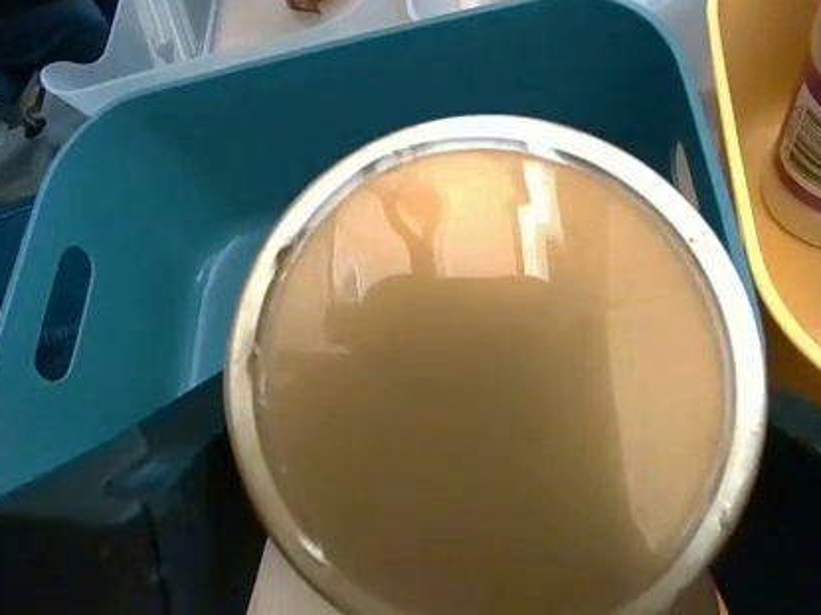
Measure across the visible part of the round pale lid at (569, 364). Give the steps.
Real size ≈ 6.1 cm
Edge pixels: (228, 364), (764, 364)
Size in the image = 764 - 228 = 536 px
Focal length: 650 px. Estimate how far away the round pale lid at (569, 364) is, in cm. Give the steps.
Depth = focal length · real size / size in the image = 650 · 6.1 / 536 = 7.4 cm
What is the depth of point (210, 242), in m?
0.274
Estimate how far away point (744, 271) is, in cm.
14.2
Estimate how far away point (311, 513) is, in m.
0.074
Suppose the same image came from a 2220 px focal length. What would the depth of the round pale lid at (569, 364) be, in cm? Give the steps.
Depth = focal length · real size / size in the image = 2220 · 6.1 / 536 = 25.3 cm
